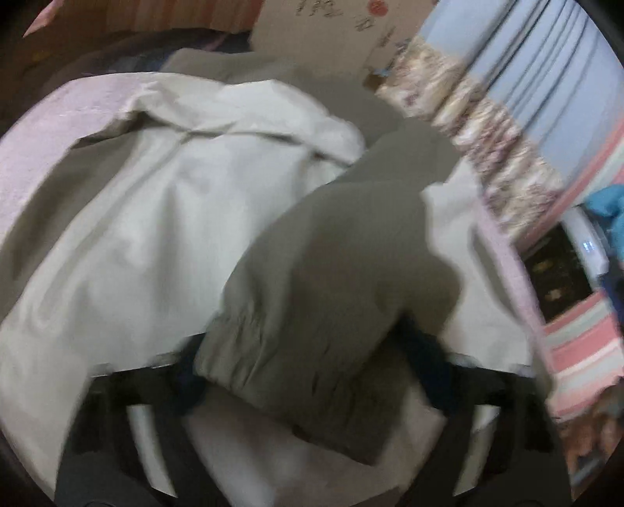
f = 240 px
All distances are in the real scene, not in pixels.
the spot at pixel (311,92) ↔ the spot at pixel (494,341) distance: 405mm.
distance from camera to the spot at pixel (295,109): 250mm.
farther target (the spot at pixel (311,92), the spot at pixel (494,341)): The spot at pixel (311,92).
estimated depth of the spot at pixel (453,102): 431mm.
